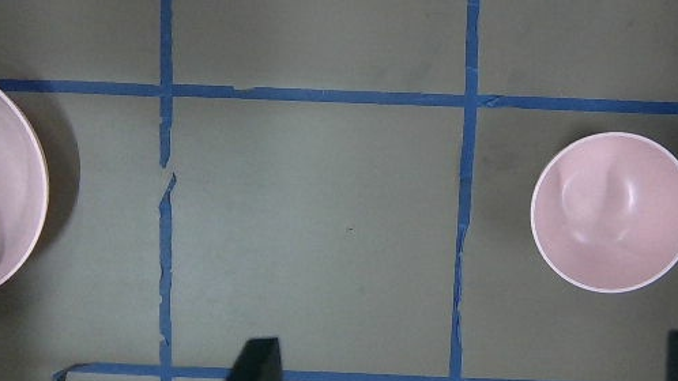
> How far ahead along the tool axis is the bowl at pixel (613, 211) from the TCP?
Still 349 millimetres.
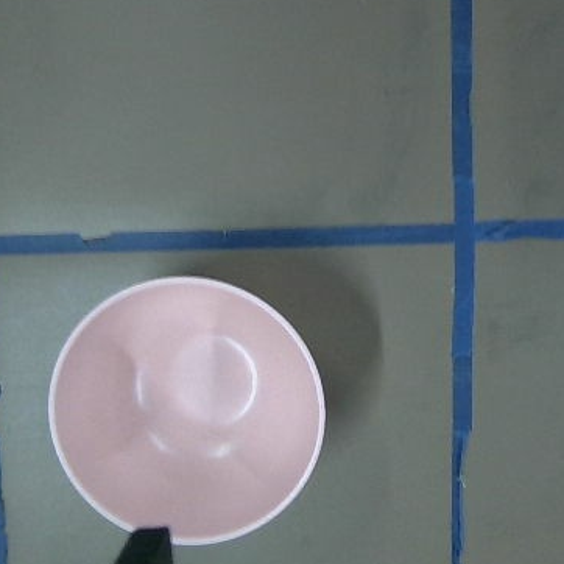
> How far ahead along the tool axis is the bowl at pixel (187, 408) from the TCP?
Still 198 millimetres.
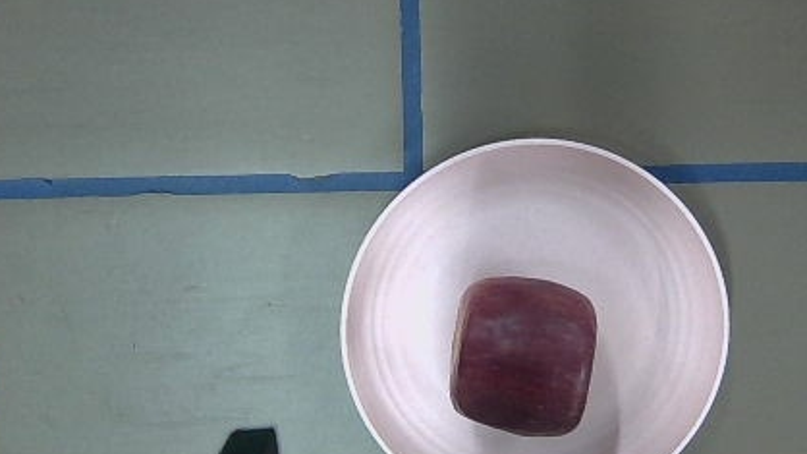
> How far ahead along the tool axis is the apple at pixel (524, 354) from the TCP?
Still 234 millimetres.
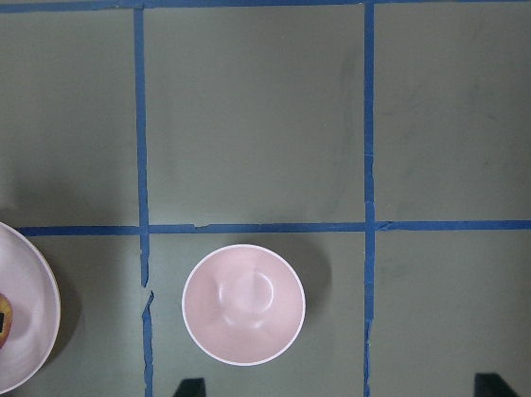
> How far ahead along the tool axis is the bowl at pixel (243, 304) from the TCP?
Still 308 millimetres.
